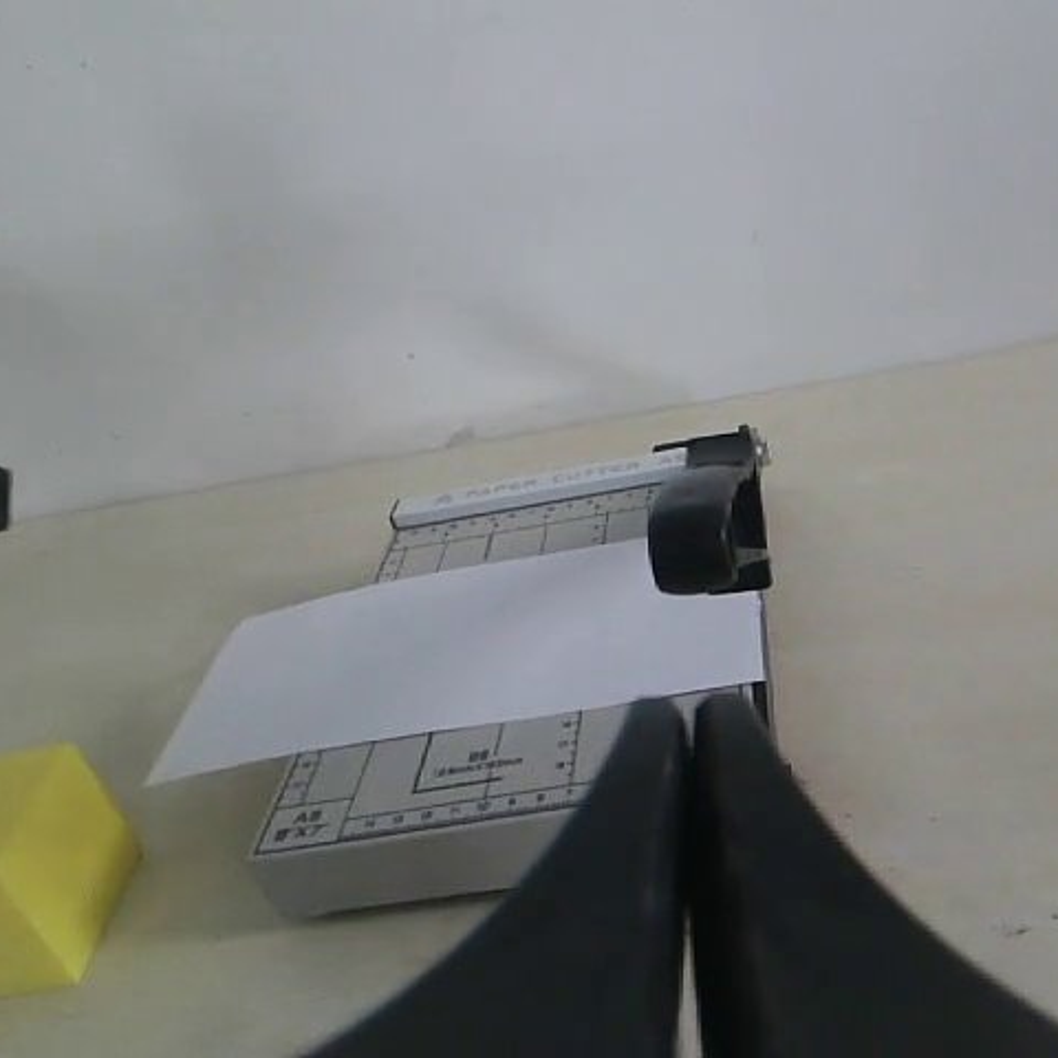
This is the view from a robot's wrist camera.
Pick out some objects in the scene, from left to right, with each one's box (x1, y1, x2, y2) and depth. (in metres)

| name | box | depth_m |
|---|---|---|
| white sheet of paper | [148, 540, 763, 785] | 0.449 |
| black plastic part | [648, 425, 771, 595] | 0.227 |

